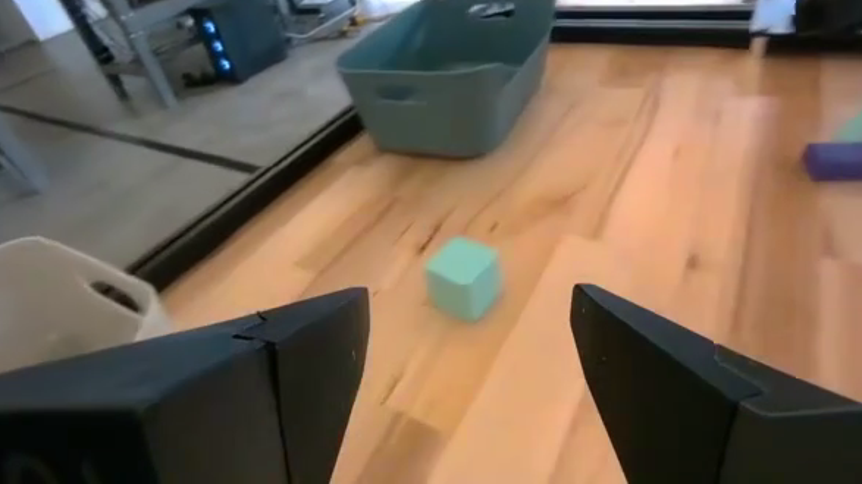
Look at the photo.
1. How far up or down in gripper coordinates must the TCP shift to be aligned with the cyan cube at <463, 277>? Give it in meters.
0.053 metres down.
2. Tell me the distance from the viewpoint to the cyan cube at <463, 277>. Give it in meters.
0.244 metres.
